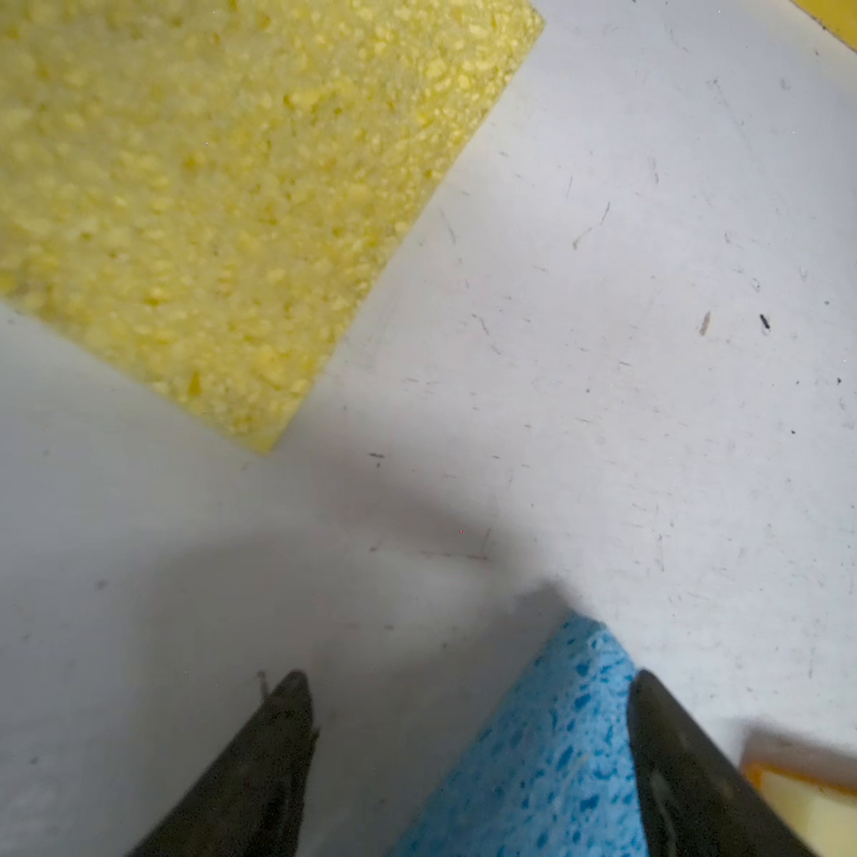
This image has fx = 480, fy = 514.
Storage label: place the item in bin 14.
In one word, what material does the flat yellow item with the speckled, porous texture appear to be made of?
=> Sponge
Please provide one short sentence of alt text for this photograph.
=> A robotic gripper hovers above a scuffed white surface with colorful sponges on it.
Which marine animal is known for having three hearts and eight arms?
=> The octopus
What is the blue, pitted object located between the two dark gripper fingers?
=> A blue sponge
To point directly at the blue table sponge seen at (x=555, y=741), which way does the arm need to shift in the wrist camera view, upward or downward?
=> Down
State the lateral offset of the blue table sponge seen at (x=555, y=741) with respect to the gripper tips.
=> Right by 2.0 cm
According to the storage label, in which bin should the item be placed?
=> Bin 14
